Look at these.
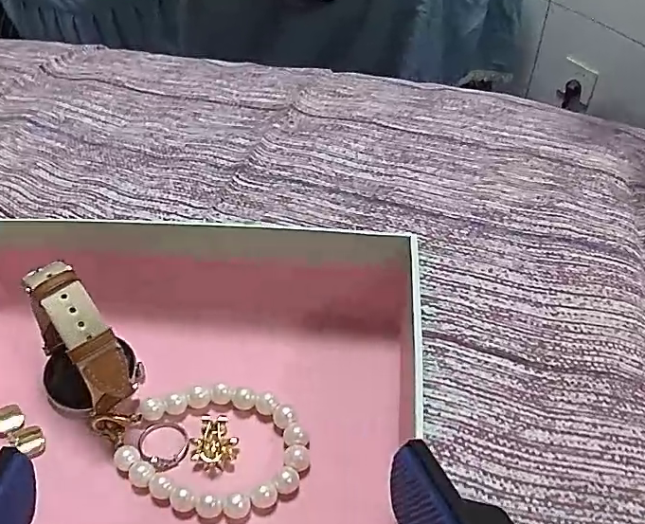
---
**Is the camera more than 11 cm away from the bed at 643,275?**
yep

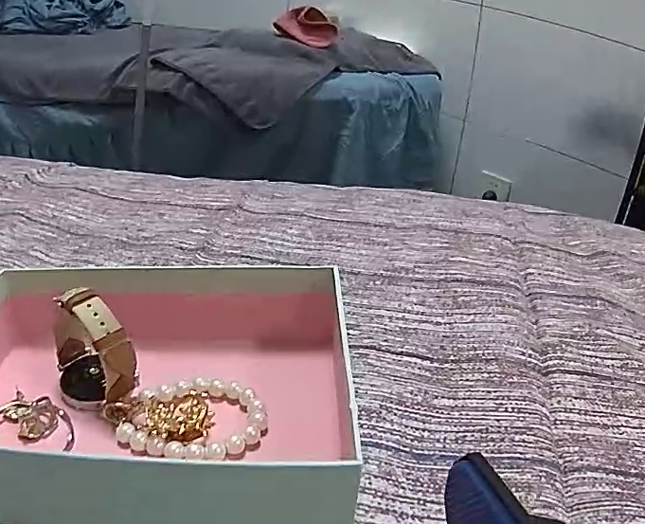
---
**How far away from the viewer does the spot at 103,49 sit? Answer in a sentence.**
From the viewpoint of this photo, the spot at 103,49 is 122.4 cm away.

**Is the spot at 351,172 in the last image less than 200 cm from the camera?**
yep

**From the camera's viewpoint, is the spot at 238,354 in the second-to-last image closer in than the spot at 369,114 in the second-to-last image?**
yep

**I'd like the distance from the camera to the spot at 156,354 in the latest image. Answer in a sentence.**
The camera sees the spot at 156,354 in the latest image at a depth of 31.6 cm.

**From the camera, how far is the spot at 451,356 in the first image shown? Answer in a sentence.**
The spot at 451,356 in the first image shown sits 24.0 cm from the camera.

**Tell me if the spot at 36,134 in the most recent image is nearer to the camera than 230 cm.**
yep

